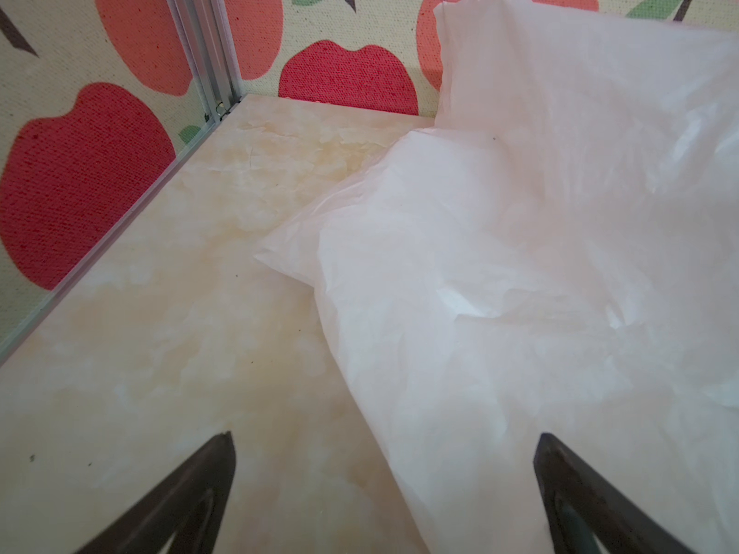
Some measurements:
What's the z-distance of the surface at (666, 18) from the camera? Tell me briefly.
Looks like 11.7 in.
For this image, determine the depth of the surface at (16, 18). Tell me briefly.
Approximately 8.3 in.
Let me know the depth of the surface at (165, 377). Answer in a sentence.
The camera is 6.7 in from the surface at (165, 377).
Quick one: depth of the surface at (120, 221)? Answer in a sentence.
The surface at (120, 221) sits about 12.1 in away.
